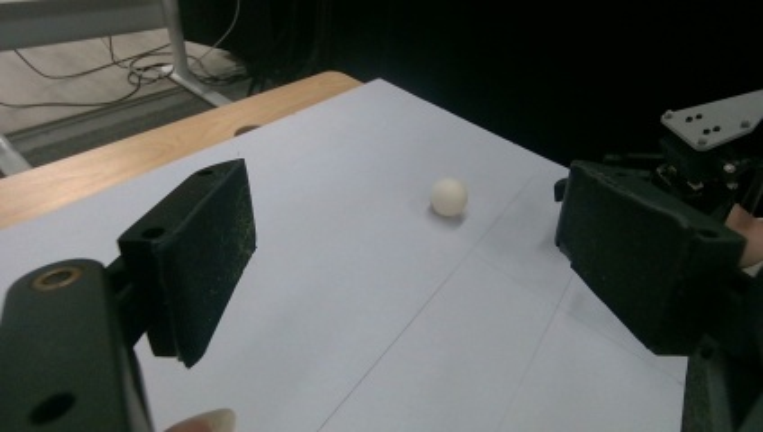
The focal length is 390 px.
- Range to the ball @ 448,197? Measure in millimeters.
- Approximately 395 mm
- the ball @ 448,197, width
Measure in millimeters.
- Approximately 37 mm
